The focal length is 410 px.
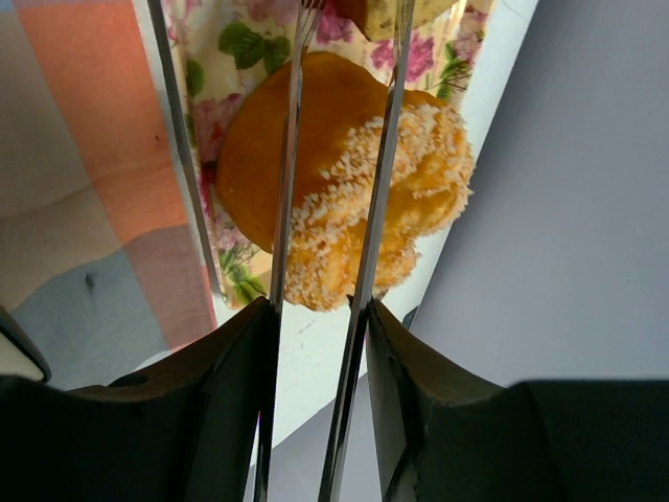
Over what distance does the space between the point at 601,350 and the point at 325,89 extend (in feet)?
1.40

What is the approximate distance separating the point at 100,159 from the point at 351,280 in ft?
0.40

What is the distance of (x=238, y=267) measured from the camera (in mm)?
275

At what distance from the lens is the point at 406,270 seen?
0.23 m

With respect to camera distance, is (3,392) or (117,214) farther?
(117,214)

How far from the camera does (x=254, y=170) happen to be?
0.615 feet

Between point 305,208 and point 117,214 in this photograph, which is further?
point 117,214

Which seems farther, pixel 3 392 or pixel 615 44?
pixel 615 44

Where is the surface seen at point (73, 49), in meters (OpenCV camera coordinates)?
(-0.088, -0.070, 0.136)

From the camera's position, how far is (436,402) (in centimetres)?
4.7

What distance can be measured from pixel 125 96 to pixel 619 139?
382 mm

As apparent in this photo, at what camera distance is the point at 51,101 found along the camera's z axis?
5.55 inches

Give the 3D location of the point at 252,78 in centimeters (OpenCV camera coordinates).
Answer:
(-3.9, -8.4, 19.1)

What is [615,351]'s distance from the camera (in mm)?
428

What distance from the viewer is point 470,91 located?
339 mm

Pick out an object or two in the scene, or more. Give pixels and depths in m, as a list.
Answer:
- orange crumb-topped roll (345, 178): 0.167 m

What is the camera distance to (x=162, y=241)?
21.1 centimetres

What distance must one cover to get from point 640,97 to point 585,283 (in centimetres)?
18.8
